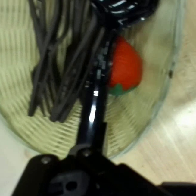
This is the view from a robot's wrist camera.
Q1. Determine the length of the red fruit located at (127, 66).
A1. ~4 cm

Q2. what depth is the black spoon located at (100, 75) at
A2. ~18 cm

